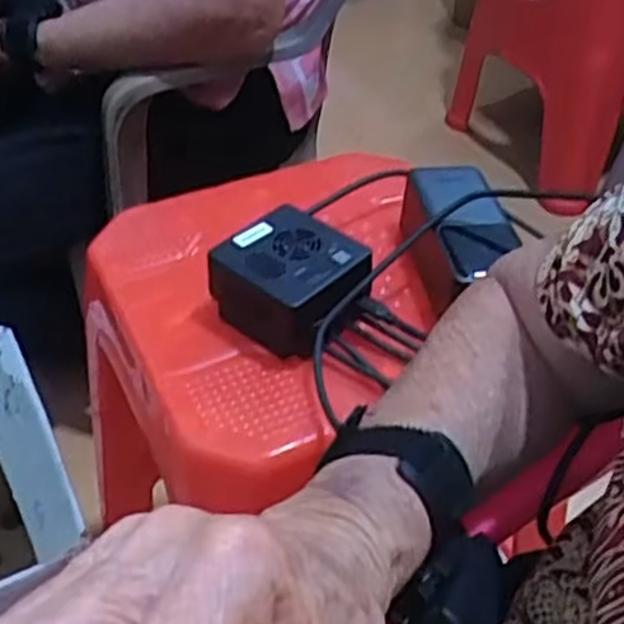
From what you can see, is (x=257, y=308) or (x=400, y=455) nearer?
(x=400, y=455)

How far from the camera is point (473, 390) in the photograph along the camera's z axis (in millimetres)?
369

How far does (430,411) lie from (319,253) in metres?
0.188

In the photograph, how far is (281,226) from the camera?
21.20 inches

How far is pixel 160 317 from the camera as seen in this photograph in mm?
560

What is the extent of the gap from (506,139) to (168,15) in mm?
1084

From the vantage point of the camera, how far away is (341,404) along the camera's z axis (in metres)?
0.501

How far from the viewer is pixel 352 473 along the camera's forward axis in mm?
316

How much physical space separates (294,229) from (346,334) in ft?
0.244

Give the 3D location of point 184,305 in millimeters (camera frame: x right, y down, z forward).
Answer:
(-84, -4, 564)

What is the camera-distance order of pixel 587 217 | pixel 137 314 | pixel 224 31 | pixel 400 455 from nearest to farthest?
pixel 400 455 → pixel 587 217 → pixel 137 314 → pixel 224 31

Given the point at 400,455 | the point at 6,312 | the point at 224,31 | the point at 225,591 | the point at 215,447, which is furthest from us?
the point at 6,312

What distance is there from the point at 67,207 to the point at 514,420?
23.31 inches

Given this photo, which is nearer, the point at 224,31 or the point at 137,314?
the point at 137,314

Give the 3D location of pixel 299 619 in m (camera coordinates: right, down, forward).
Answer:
(-0.003, 0.079, 0.220)

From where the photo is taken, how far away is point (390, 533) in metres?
0.293

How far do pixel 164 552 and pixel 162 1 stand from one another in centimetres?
61.3

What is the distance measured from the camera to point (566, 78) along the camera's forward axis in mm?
1269

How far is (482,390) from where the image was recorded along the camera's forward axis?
371 mm

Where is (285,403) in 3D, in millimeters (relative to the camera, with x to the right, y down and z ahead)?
(-16, 53, 499)

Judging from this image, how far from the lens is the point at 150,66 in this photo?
0.775 meters

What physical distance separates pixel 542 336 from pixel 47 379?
0.794m

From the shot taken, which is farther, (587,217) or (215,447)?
(215,447)
